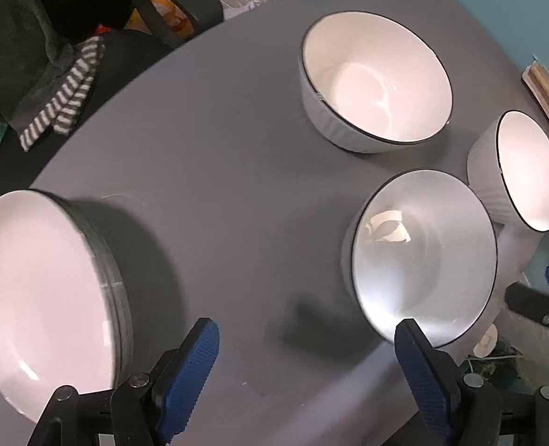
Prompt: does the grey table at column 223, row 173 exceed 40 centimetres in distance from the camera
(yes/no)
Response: No

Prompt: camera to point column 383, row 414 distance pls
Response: Roughly 18.9 centimetres.

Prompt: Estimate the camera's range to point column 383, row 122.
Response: Estimated at 21.1 centimetres.

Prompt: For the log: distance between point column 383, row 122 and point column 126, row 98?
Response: It's about 21.1 centimetres.

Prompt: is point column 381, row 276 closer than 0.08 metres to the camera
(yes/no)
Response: No

